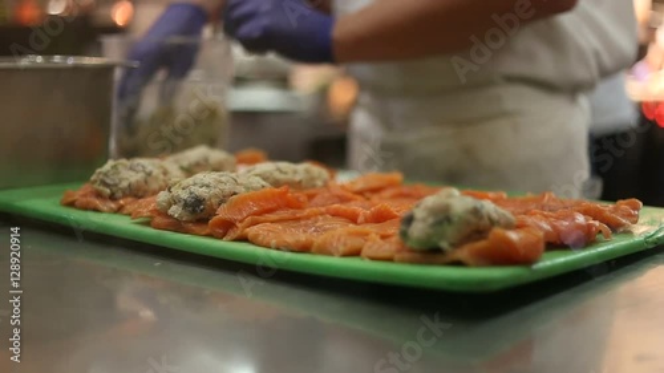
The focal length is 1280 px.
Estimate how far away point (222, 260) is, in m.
1.01
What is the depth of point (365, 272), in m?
0.87
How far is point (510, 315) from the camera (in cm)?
86.0
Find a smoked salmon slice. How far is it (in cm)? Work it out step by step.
Location: (486, 250)
Edge pixels: (395, 260), (543, 243)
Size in pixels = √((543 − 395)² + (260 − 243)²) = 149 px
Real size ≈ 10.0 cm
Depth = focal length × real size ÷ size in pixels = 1280 × 10.0 ÷ 149 = 85.9 cm
